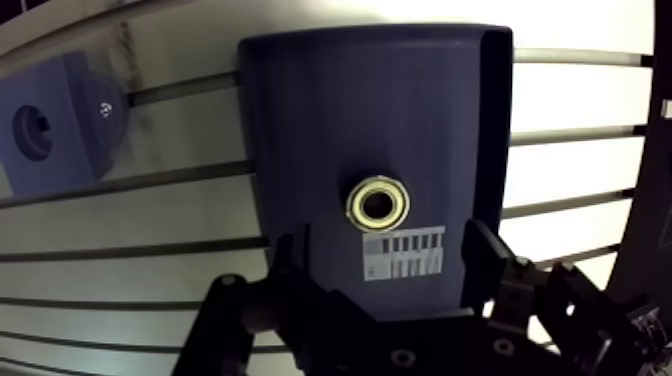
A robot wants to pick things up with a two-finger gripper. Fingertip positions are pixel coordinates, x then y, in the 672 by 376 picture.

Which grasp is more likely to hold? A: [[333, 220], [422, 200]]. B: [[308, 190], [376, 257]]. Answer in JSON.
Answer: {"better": "A", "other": "slips"}

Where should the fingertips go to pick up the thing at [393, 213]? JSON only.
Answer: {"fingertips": [[327, 213], [424, 186]]}

